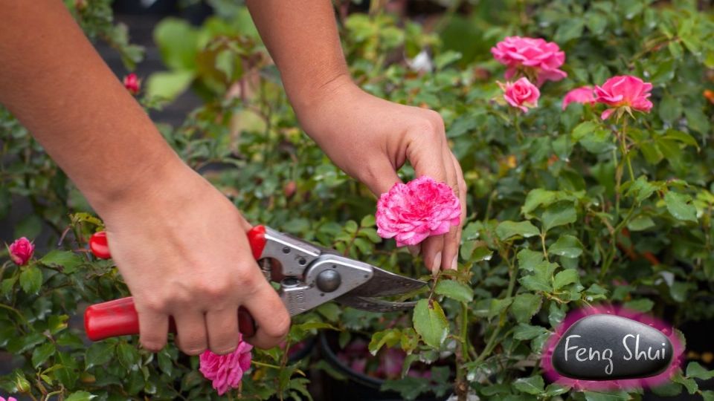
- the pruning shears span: 19.8 centimetres
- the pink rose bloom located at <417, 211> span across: 4.8 centimetres
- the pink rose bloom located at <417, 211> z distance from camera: 77.0 centimetres
